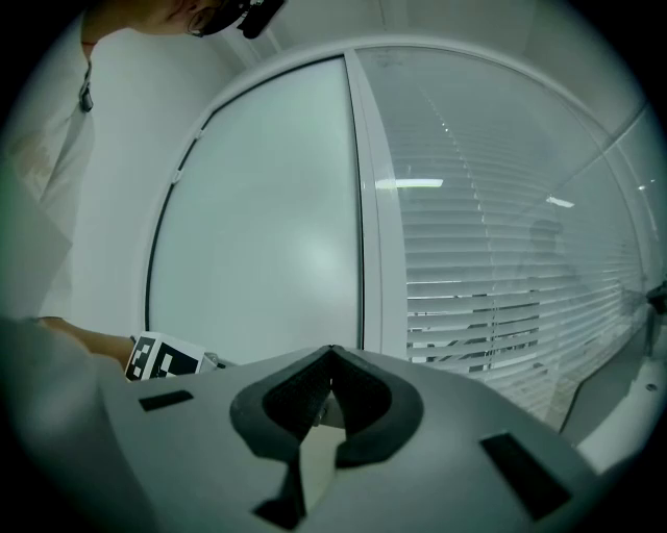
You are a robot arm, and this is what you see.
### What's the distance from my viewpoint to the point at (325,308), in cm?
24.3 cm.

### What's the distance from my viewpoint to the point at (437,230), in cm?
19.9 cm.

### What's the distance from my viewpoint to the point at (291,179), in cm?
30.5 cm.

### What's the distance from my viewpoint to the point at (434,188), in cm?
20.7 cm.

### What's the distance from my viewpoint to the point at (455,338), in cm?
17.1 cm.

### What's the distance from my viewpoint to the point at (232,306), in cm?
29.5 cm.

